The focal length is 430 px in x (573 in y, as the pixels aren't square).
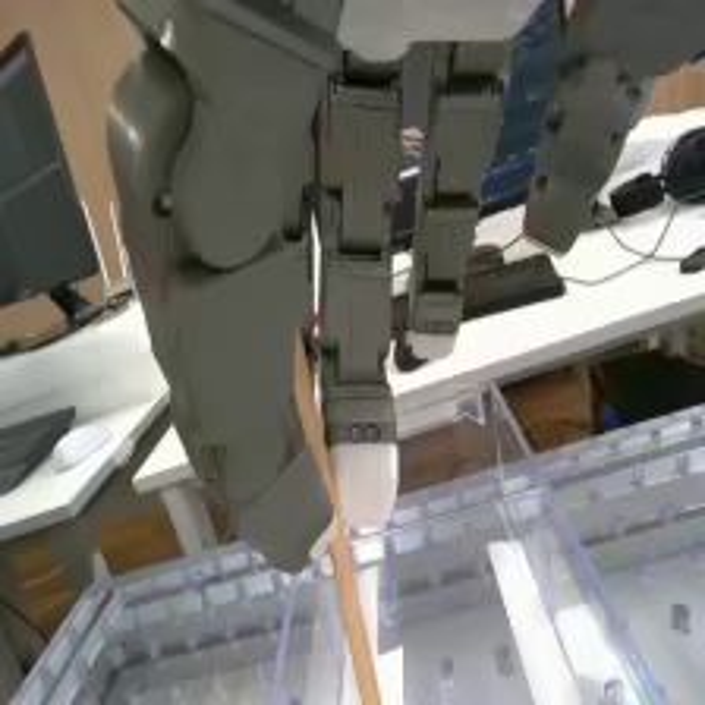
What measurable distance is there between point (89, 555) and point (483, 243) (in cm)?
89.9

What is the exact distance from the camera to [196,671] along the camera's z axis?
263 millimetres

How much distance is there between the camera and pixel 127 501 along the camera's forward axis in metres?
0.66

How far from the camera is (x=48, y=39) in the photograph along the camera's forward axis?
2427 mm

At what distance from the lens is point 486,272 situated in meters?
0.82

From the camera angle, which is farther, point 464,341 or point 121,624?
point 464,341

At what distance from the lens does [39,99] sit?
2.498ft

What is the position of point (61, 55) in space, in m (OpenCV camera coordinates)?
(-1.690, -1.274, 2.445)

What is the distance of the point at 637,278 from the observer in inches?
24.64

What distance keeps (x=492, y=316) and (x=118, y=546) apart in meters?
1.88

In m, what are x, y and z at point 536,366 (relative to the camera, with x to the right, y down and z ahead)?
(0.237, 0.016, 0.569)

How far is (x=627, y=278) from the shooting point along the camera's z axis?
63.5 centimetres

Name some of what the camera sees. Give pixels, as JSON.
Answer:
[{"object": "chopstick", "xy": [354, 621]}, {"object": "container", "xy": [580, 552]}]

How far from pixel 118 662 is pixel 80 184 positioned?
2926 millimetres

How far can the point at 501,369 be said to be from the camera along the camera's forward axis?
0.56 metres

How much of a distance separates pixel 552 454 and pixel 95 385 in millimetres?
921

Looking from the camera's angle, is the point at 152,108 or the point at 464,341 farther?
the point at 464,341

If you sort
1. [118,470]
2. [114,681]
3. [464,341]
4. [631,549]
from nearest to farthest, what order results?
1. [631,549]
2. [114,681]
3. [464,341]
4. [118,470]
